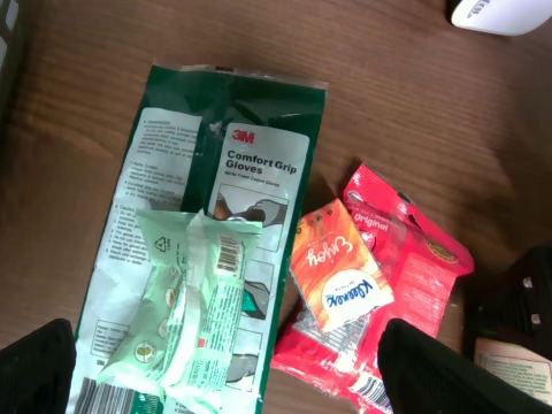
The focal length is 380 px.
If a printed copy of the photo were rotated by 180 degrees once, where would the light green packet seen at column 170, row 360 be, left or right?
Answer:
Right.
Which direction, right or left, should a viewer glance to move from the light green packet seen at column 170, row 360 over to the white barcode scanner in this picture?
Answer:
Right.
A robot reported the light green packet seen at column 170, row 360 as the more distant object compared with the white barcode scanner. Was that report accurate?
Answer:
No.
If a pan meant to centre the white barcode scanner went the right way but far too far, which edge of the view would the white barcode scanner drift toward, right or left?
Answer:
Left.
